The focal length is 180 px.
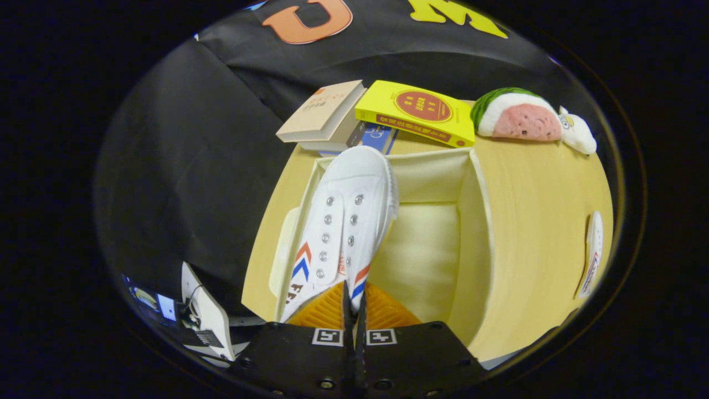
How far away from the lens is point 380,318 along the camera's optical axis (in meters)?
0.082

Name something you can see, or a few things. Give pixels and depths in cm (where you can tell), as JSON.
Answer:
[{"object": "open cream storage box", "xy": [471, 232], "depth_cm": 18.8}, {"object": "watermelon plush", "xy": [512, 113]}, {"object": "pale wooden table", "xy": [532, 222]}, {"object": "yellow book", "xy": [415, 111], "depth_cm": 33.3}]

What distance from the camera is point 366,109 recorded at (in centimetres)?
34.3

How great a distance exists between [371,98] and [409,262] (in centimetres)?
40.8

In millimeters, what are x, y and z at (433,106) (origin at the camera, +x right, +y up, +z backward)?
(177, 266, -338)

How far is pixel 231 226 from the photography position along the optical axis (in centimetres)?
68.7

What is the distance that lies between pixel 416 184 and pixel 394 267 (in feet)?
0.513

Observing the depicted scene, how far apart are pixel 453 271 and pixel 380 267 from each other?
0.402 ft

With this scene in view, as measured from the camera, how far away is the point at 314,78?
53.6 centimetres

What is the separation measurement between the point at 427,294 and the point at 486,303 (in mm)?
156

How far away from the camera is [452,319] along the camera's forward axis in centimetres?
17.6

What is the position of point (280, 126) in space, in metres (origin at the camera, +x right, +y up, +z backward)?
(-0.409, 0.455, -0.778)

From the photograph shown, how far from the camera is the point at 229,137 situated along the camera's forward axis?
571 millimetres

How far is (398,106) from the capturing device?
0.340 metres

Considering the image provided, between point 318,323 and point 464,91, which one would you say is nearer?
point 318,323

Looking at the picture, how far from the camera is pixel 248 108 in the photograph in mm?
589

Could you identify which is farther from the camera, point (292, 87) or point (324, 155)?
point (292, 87)

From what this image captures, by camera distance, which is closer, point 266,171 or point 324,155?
point 324,155
